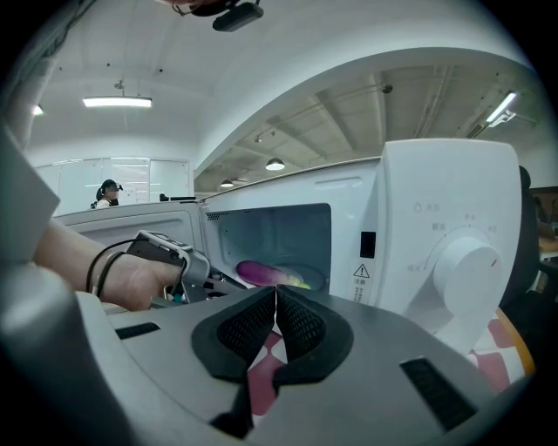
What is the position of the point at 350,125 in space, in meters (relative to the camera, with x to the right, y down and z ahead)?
(1.959, -2.577, 2.866)

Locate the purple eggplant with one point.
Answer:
(267,273)

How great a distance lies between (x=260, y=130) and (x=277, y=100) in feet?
7.263

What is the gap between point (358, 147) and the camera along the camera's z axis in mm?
3874

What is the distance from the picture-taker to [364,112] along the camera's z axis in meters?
2.339

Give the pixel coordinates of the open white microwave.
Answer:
(436,244)

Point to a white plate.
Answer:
(309, 281)

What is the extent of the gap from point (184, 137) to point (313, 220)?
356.8cm

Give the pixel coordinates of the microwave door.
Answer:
(121, 214)

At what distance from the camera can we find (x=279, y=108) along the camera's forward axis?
4.011 ft

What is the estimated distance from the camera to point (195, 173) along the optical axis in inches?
117.18

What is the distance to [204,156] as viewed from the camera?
2.333 m

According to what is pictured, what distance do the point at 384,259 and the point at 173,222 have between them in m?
0.344

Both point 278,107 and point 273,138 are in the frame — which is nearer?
point 278,107

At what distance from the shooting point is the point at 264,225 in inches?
18.13

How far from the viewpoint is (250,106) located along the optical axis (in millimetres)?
1319

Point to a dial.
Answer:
[467,257]

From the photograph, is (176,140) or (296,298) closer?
(296,298)

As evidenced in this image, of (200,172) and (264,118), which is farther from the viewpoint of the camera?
(200,172)

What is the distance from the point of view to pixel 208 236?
29.5 cm

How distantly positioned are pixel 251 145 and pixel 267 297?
14.277ft

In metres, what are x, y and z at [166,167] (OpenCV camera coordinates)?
(-2.410, -1.128, 2.249)
